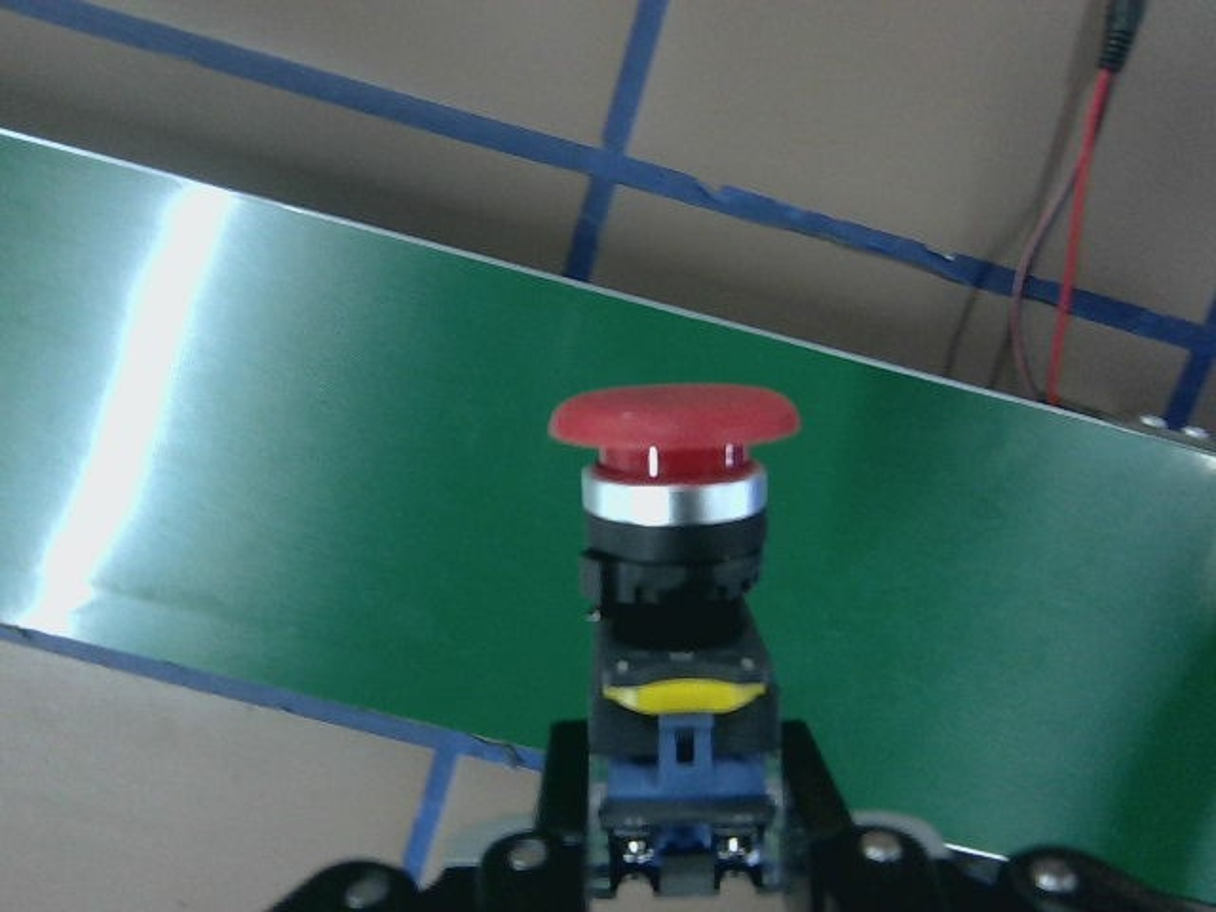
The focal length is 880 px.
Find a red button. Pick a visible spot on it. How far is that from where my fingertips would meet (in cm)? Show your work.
Where the fingertips would meet: pixel (676, 774), depth ≈ 16.0 cm
Red button: pixel (681, 432), depth ≈ 13.7 cm
Ahead = object depth - fingertip depth = 13.7 - 16.0 = -2.3 cm
Right of the fingertips ≈ -0.1 cm
Down from the fingertips ≈ -6.1 cm
Total distance = sqrt(ahead^2 + right^2 + down^2) = sqrt((-2.3)^2 + (-0.1)^2 + (-6.1)^2) = 6.5 cm
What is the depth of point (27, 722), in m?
0.37
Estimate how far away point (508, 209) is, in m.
0.32
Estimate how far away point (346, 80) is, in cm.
31.3
